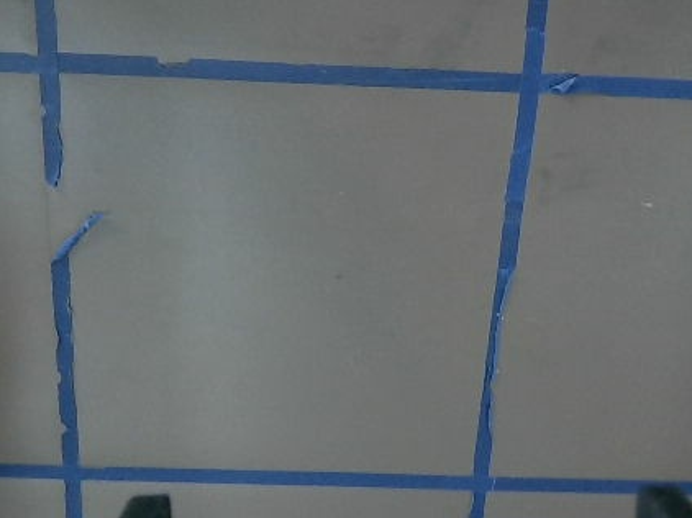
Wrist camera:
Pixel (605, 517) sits 48.2 centimeters from the camera.
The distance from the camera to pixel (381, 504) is 47.3 centimeters.
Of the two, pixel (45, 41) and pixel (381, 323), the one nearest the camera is pixel (45, 41).
